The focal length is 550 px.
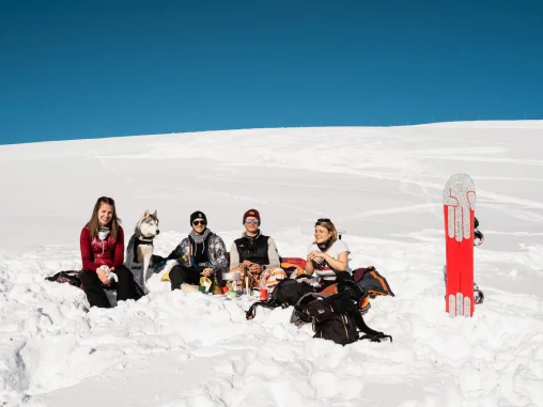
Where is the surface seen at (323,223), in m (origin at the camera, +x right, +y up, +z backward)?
(0.64, -0.25, -6.88)

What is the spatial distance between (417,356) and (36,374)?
11.1 feet

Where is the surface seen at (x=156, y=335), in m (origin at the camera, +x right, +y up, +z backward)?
(-1.15, -1.33, -5.49)

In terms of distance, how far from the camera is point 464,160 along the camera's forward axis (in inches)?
995

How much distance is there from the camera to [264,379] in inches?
173

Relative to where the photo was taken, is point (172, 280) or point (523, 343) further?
point (172, 280)

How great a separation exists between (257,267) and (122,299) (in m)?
1.84

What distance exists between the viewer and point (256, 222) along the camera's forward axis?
308 inches

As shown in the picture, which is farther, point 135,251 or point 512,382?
point 135,251

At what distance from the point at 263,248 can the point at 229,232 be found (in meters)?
3.44

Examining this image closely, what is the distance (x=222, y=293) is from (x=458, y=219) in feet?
10.5

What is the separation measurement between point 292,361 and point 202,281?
2852 millimetres

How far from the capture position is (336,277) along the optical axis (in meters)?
6.84

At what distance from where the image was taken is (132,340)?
208 inches

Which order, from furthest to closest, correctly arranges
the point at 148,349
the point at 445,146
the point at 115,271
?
the point at 445,146 → the point at 115,271 → the point at 148,349

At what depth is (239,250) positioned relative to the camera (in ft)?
26.0

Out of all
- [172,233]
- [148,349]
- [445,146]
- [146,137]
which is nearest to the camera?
[148,349]

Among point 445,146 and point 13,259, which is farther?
point 445,146

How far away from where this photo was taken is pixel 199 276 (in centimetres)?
761

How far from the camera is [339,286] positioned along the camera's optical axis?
6278 millimetres

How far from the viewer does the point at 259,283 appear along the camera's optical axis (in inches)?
290

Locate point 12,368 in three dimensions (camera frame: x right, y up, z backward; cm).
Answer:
(-216, -137, -453)

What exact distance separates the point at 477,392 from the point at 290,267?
3.97m
